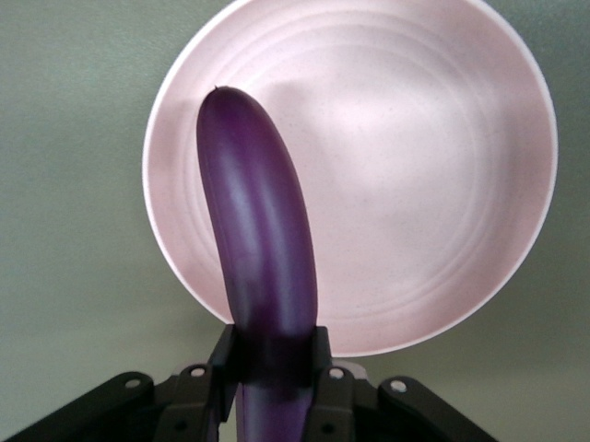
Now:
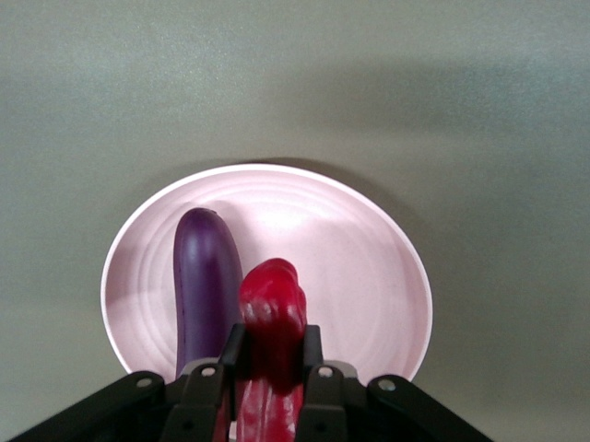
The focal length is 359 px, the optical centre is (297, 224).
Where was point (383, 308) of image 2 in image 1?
[484, 162]
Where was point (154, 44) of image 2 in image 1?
out of view
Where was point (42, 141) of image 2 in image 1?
[41, 19]
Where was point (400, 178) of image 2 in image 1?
out of view
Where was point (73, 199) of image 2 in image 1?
[91, 93]
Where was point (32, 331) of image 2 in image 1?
[77, 271]
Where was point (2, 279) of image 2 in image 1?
[33, 213]
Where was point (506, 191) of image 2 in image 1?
out of view
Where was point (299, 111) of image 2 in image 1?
out of view
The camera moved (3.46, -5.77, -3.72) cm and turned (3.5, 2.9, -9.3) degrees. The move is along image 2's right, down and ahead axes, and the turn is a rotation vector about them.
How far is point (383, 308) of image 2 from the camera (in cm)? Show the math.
Same point in image 1: (484, 162)
Lens distortion: small
With the camera's turn undone = (484, 162) rotated by (-3.5, -2.9, 9.3) degrees = (466, 214)
Shift in y = 214 - 308 = -94 px
Pixels from centre = 214 - 224 = -10 px
Depth = (focal length * move down - pixels from centre * move ahead) / shift = (359 * (-5.77) - (-10) * (-3.72)) / (-94) = (-2071.43 - 37.2) / (-94) = -2108.63 / (-94) = 22.4 cm
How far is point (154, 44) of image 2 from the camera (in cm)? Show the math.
Same point in image 1: out of view, so can't triangulate
Depth ~ 18.5 cm
